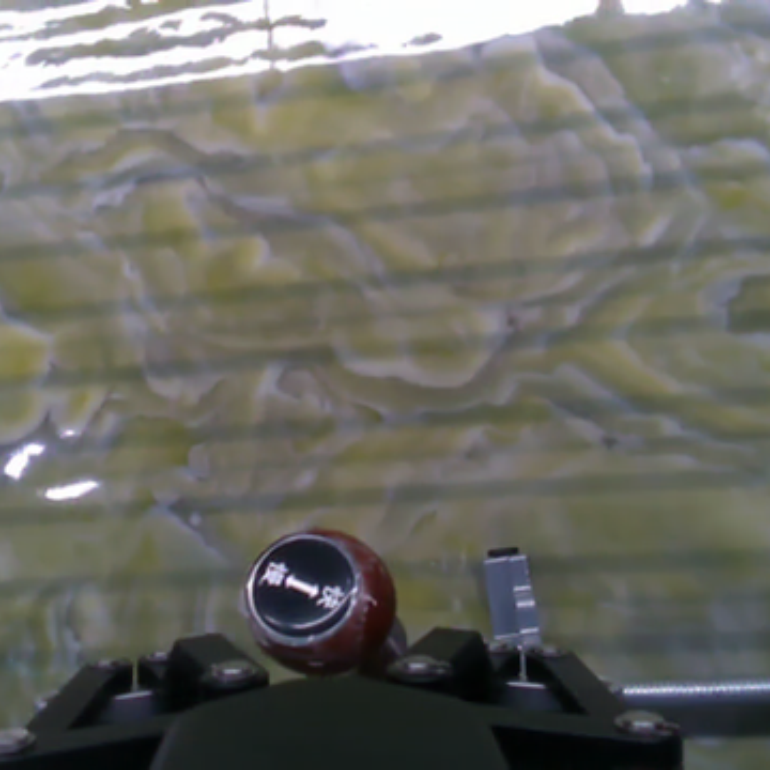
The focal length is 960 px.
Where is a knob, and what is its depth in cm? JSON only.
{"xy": [321, 587], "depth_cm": 27.8}
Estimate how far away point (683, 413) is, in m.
0.50
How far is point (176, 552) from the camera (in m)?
0.54
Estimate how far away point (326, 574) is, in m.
0.28
